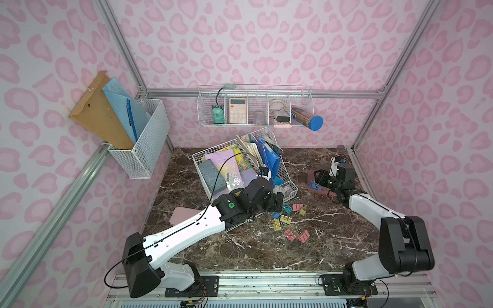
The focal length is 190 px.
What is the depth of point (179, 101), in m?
1.02
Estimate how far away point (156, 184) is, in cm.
111.4
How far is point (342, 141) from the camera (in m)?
1.25
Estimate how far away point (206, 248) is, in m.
0.85
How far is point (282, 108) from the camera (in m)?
1.02
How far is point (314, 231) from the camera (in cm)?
88.8
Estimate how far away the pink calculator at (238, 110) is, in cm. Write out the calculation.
True size ≈ 13.2 cm
Endpoints: (238, 97), (238, 124)
Apparent size = 124 - 97 = 27 px
Depth = focal length * true size / apparent size = 190 * 13.2 / 27 = 92.9 cm
